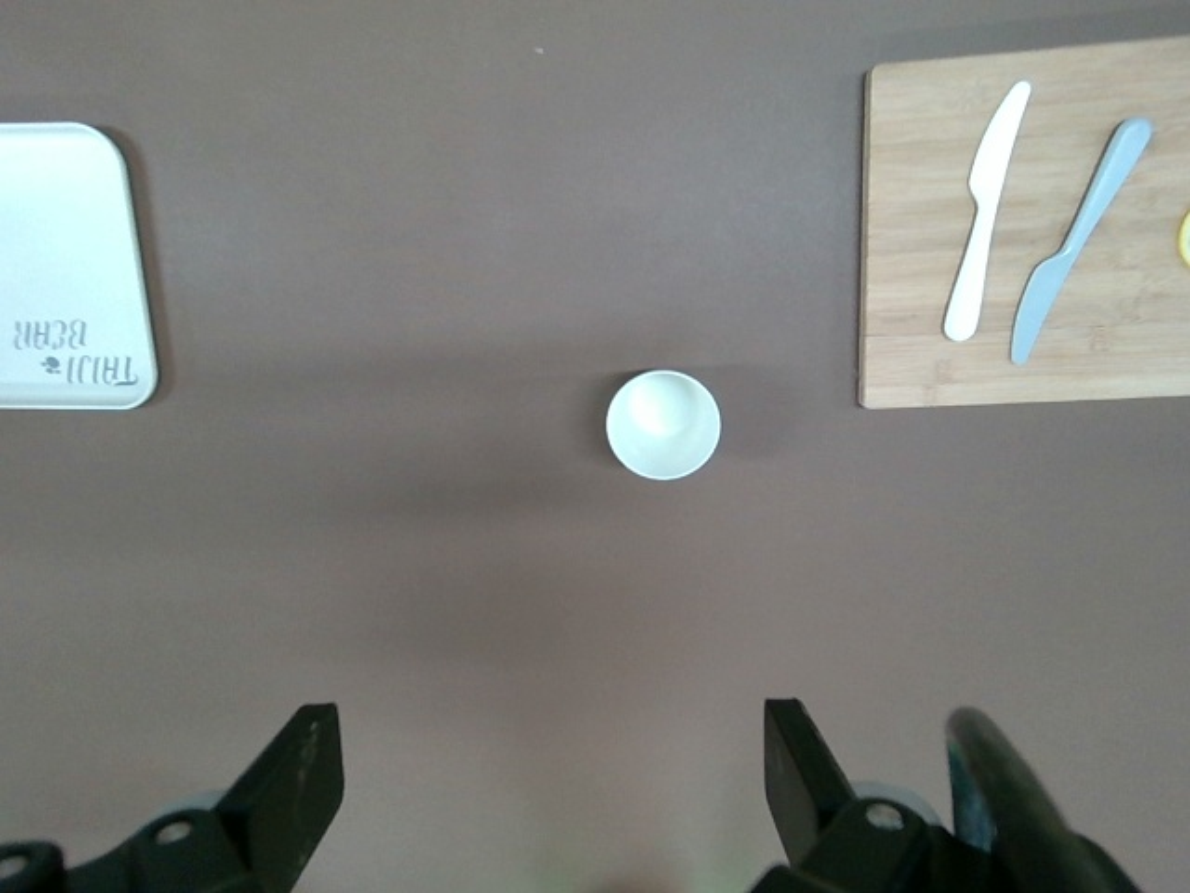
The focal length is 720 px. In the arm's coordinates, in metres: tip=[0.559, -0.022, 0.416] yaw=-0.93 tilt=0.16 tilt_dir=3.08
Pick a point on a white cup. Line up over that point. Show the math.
White cup: pixel (662, 417)
Going straight down, the gripper lands at: (630, 411)
Offset right in the picture ~ 0.023 m
Offset up in the picture ~ -0.007 m
Picture right, in the arm's axes = (cos(yaw), sin(yaw)) = (cos(-0.93), sin(-0.93)) = (0.598, -0.802)
Picture up, in the arm's axes = (-sin(yaw), cos(yaw)) = (0.802, 0.598)
Move = offset right * picture right + offset up * picture up = 0.023 * (0.598, -0.802) + (-0.007) * (0.802, 0.598) = (0.008, -0.023) m
New position = tip + move = (0.559, -0.022) + (0.008, -0.023) = (0.567, -0.045) m
Length of the move = sqrt(0.008**2 + (-0.023)**2) = 0.024 m
Lined up to begin with (within 0.02 m)? 0.024 >= 0.02, so no
